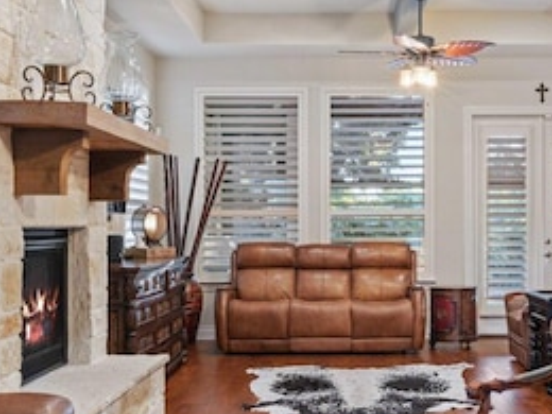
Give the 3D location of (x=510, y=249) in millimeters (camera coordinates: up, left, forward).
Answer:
(-413, -2290, 7762)

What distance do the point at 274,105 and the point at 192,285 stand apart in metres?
1.94

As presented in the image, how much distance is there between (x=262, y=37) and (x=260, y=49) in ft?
0.52

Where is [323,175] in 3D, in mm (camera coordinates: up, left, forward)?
(309, -471, 7853)

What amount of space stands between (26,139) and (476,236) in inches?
210

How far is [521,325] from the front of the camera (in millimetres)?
6008

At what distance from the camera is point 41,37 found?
3.58 metres

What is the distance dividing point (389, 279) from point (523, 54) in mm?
2534

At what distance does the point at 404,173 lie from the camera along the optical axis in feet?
25.8

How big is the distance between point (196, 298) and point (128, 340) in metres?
1.98

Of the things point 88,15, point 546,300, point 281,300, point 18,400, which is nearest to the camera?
point 18,400

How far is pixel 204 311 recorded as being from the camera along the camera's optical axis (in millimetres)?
7904

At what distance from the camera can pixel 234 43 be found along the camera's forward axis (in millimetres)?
7444

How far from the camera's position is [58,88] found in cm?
351

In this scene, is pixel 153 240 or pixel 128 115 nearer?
pixel 128 115

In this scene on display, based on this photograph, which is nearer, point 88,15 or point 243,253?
point 88,15

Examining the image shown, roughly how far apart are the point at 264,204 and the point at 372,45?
1.83m

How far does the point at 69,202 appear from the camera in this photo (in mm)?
4052

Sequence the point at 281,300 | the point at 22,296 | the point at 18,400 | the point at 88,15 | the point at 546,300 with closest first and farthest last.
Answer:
the point at 18,400, the point at 22,296, the point at 88,15, the point at 546,300, the point at 281,300

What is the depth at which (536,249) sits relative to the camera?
7.72m

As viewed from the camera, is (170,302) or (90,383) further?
(170,302)

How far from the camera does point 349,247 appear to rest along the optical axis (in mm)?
7393

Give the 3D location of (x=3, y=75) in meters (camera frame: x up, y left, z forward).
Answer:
(0.52, 1.07, 3.32)
